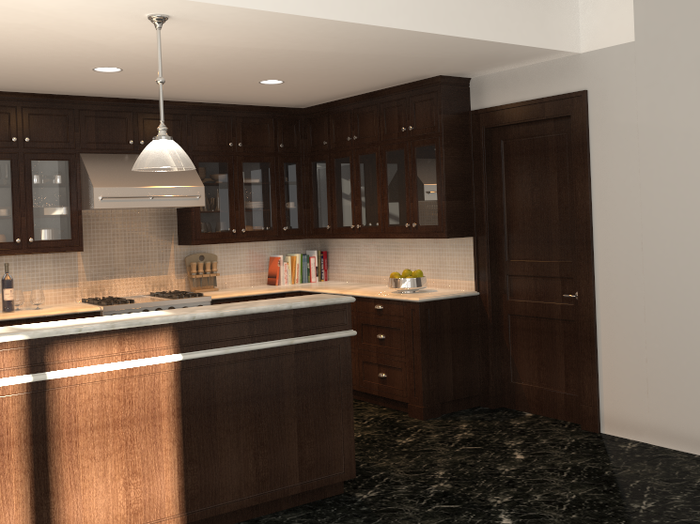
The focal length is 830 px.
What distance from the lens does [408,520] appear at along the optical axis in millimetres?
4219

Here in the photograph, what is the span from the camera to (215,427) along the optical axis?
415cm

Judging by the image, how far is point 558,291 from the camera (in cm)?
598

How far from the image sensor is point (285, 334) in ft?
14.3

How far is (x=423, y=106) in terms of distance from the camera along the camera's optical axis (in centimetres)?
649

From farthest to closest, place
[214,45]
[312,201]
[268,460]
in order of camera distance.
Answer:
[312,201]
[214,45]
[268,460]

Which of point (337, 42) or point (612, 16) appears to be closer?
point (337, 42)

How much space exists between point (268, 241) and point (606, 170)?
11.9 ft

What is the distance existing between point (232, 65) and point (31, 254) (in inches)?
90.4

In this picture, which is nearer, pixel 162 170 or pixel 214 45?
pixel 162 170

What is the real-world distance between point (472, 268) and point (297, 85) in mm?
2007

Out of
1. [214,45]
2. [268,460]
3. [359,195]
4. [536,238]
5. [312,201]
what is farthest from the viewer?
[312,201]

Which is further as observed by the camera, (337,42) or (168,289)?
(168,289)

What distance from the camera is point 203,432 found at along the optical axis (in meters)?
4.12

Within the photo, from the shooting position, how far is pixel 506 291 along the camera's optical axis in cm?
639

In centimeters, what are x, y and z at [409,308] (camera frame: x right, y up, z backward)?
(45, -35, -628)

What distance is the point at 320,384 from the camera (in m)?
4.50

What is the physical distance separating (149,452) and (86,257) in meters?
3.49

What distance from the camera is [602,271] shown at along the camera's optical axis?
218 inches

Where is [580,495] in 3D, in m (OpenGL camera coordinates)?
(1.23, -1.24, -4.45)

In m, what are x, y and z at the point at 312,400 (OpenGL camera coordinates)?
(-0.20, -0.73, -4.47)

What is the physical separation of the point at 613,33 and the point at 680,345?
205 cm

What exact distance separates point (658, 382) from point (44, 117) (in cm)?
493
